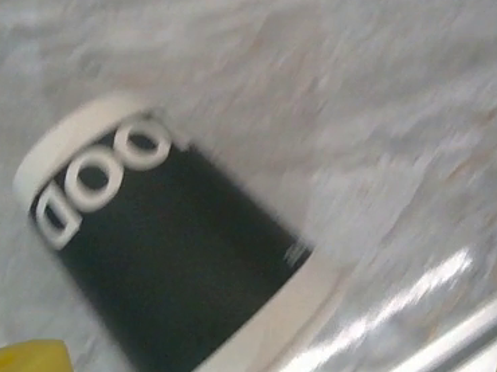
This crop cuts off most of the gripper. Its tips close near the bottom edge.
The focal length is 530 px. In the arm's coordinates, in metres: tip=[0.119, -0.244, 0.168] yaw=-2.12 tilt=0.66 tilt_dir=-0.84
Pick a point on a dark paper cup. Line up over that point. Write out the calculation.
Dark paper cup: pixel (206, 290)
Where the gripper would land: (234, 326)
Error right in the picture ≈ -0.009 m
Error up in the picture ≈ 0.011 m
Picture right, in the arm's axes = (cos(yaw), sin(yaw)) = (cos(-2.12), sin(-2.12)) = (-0.522, -0.853)
Picture up, in the arm's axes = (-sin(yaw), cos(yaw)) = (0.853, -0.522)
Move = error right × picture right + error up × picture up = -0.009 × (-0.522, -0.853) + 0.011 × (0.853, -0.522) = (0.014, 0.002) m
New position = tip + move = (0.119, -0.244) + (0.014, 0.002) = (0.133, -0.242) m
Length of the move = √(0.014² + 0.002²) = 0.014 m
Lined up to begin with (within 0.02 m)? 0.014 < 0.02, so yes
